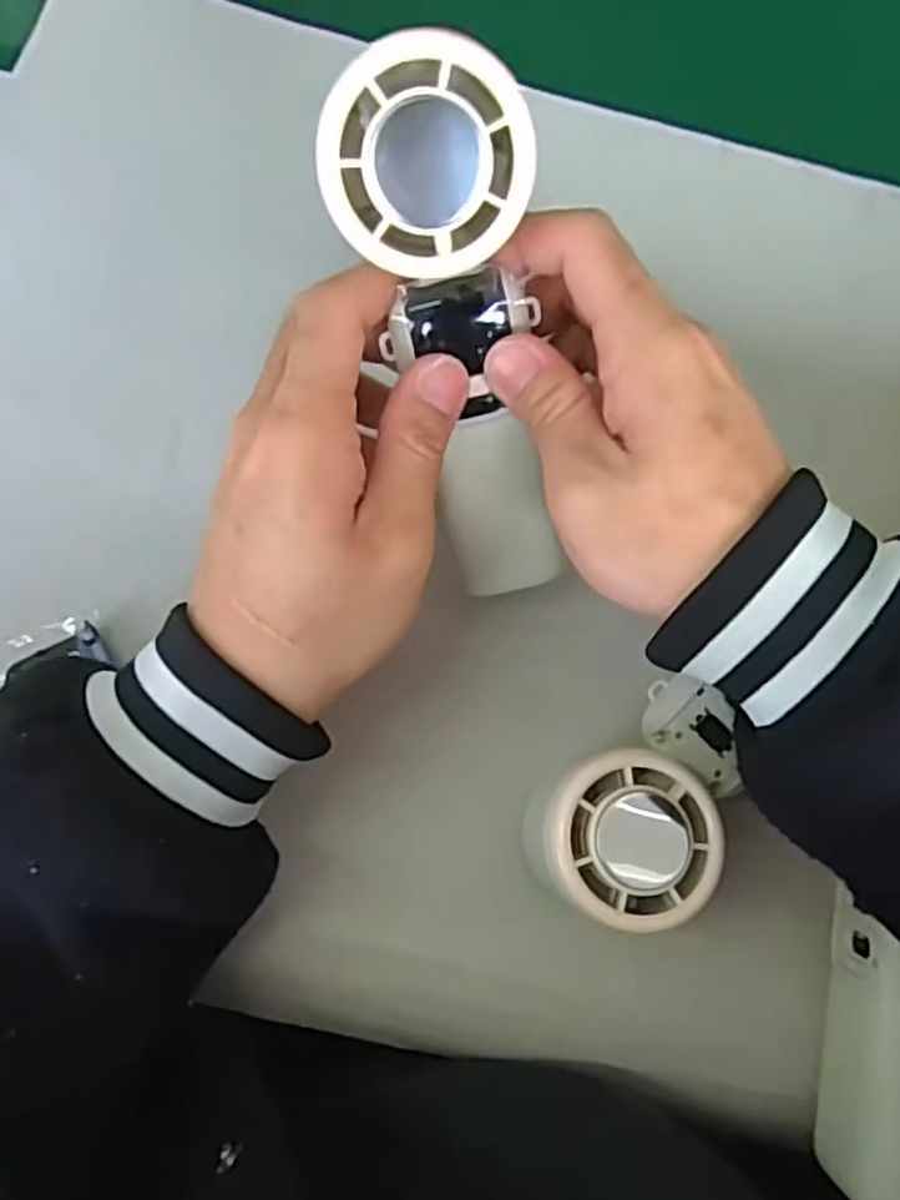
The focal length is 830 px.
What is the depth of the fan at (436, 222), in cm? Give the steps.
Edge pixels: (436, 27), (470, 593)
Physical size: about 17.1 cm
Size in pixels = sqrt((470 - 436)^2 + (593 - 27)^2) = 567 px
Depth = focal length * physical size / size in pixels = 830 * 17.1 / 567 = 25.0 cm
